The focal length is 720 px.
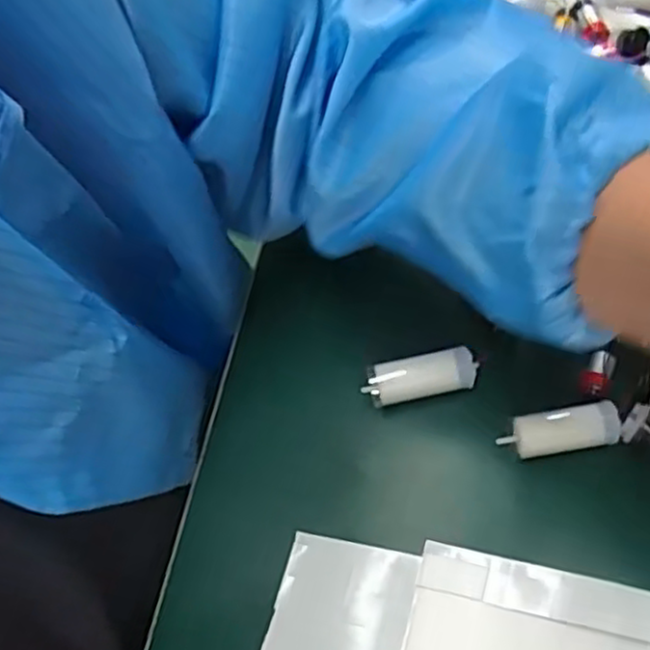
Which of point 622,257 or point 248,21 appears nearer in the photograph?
point 622,257

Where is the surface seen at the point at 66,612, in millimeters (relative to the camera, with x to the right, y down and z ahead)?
(-91, 104, 267)

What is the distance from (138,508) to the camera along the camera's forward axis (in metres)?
0.30

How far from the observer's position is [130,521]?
11.51 inches

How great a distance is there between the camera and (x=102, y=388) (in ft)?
0.88

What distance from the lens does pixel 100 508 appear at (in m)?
0.27

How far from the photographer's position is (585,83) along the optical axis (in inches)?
9.11

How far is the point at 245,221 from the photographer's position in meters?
0.34

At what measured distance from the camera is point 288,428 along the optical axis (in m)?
0.36

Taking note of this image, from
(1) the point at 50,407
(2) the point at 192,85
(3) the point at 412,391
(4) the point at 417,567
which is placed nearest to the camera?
(1) the point at 50,407

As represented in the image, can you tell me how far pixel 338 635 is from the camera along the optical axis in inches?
11.91

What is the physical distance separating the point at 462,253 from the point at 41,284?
0.15 meters

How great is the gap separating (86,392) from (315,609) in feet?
0.44

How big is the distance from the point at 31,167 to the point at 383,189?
0.401ft

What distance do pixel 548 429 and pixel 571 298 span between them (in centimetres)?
9.6

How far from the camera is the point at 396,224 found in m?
0.29

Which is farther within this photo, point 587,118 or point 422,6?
point 422,6

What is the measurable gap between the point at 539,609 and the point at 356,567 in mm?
83

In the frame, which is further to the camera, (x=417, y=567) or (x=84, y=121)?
(x=417, y=567)

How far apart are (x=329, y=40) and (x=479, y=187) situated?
8.6cm

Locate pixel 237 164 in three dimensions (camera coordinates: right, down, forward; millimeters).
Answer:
(-33, -64, 314)

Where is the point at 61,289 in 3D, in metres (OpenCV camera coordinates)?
(-0.079, -0.009, 0.242)

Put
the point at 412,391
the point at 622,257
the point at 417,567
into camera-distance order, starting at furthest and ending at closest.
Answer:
the point at 412,391 → the point at 417,567 → the point at 622,257
